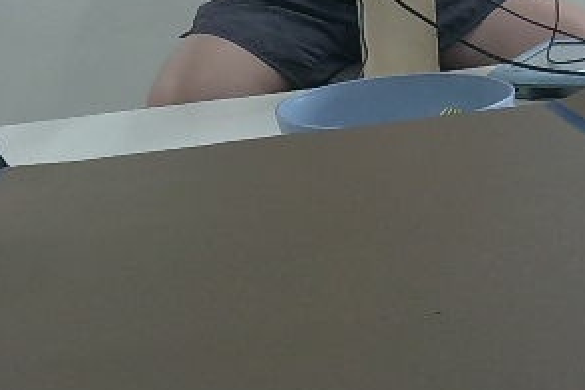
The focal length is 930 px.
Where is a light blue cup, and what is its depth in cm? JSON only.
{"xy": [392, 98], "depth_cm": 84.0}
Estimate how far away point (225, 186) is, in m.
0.567
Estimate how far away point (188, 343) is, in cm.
36.7
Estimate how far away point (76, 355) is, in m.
0.369
